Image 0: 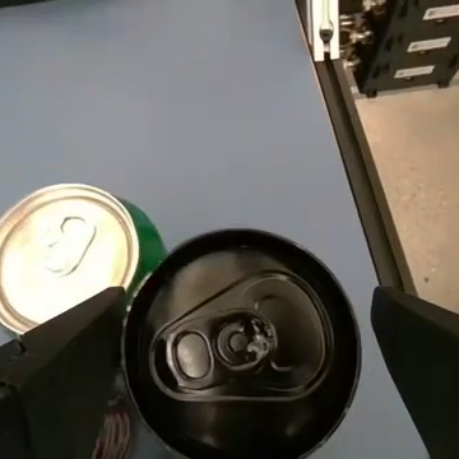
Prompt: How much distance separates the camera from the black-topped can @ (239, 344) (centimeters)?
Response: 9.8 cm.

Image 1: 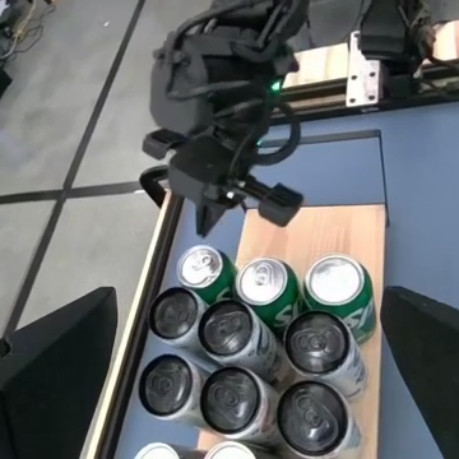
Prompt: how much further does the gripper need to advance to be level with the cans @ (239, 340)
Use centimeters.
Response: 22.1 cm.

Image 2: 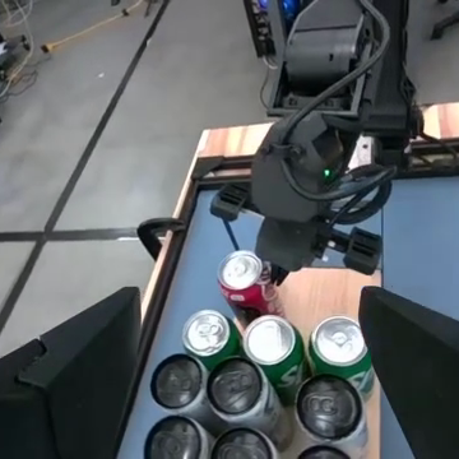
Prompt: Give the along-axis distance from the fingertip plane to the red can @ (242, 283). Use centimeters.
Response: 34.3 cm.

